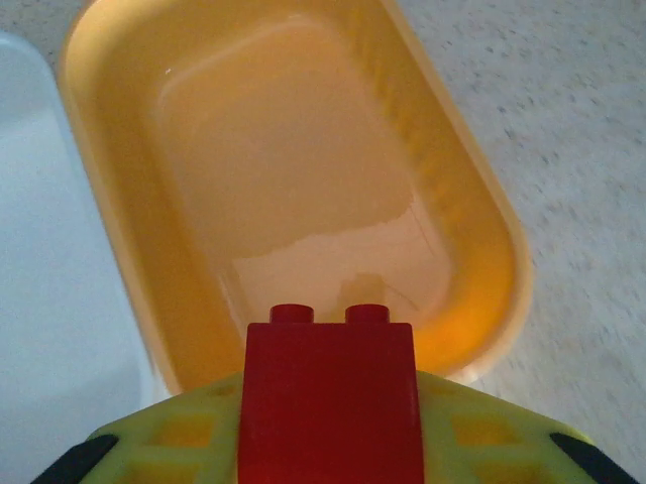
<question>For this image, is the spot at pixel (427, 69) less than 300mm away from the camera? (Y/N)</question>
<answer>Y</answer>
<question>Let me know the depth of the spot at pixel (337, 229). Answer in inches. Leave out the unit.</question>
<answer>9.1</answer>
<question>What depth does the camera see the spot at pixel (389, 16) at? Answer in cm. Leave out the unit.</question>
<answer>18.1</answer>
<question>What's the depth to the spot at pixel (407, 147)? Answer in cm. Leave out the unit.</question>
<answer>22.6</answer>
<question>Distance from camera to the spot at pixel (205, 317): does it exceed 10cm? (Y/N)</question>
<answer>Y</answer>
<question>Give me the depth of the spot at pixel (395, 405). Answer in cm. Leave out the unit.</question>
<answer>6.8</answer>
